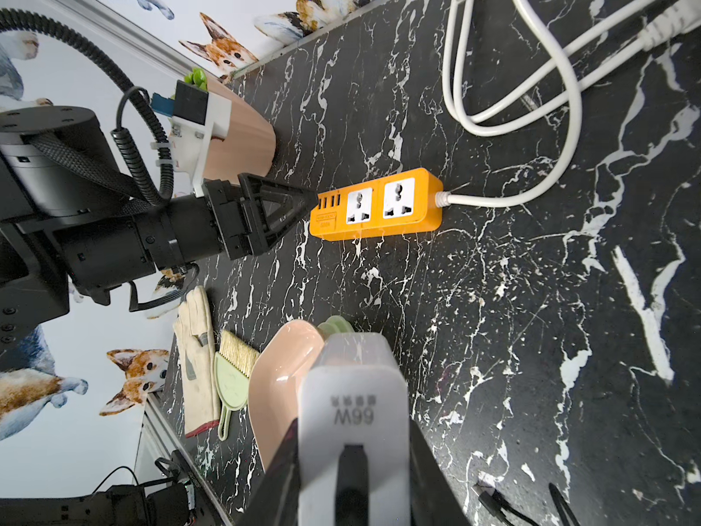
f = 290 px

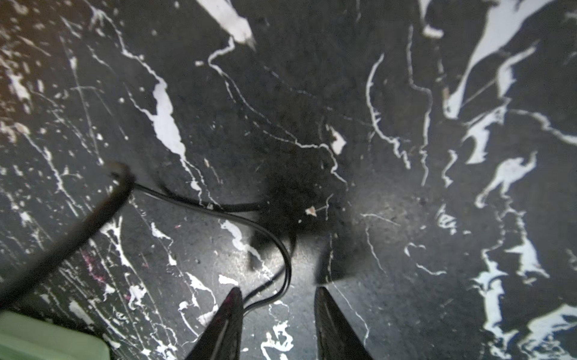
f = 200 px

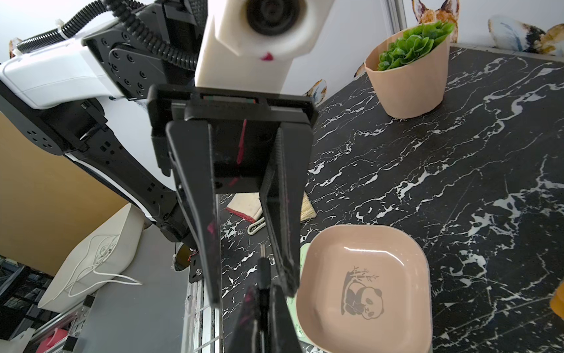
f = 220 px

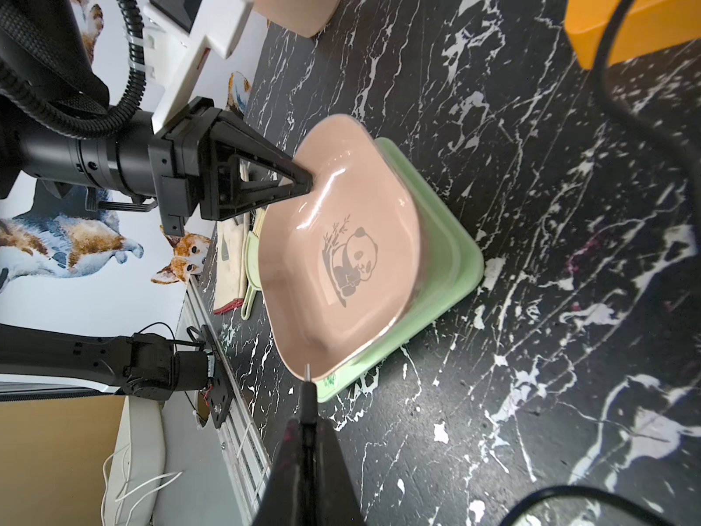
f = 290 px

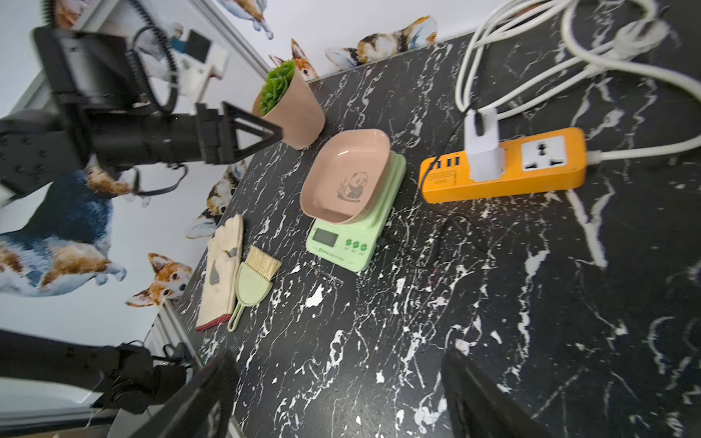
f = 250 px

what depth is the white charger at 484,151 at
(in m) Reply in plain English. The depth at the white charger at 484,151 is 0.237 metres.
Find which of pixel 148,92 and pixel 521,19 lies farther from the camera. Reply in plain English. Comparing pixel 521,19 and pixel 148,92, the more distant object is pixel 521,19.
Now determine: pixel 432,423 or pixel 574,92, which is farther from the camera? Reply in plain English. Of pixel 432,423 and pixel 574,92, the one sitting further away is pixel 574,92.
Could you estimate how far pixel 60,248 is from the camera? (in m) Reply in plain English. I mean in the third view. Looking through the camera, pixel 60,248 is about 0.981 metres away.
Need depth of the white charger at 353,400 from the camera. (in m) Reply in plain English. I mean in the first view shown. The depth at the white charger at 353,400 is 0.072 metres.
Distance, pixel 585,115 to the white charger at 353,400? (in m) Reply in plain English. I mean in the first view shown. Straight-line distance, pixel 585,115 to the white charger at 353,400: 0.265 metres.
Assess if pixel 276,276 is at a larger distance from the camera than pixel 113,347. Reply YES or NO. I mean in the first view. NO.
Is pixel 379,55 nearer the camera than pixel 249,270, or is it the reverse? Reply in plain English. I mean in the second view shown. Between pixel 379,55 and pixel 249,270, the lens is nearest to pixel 379,55.
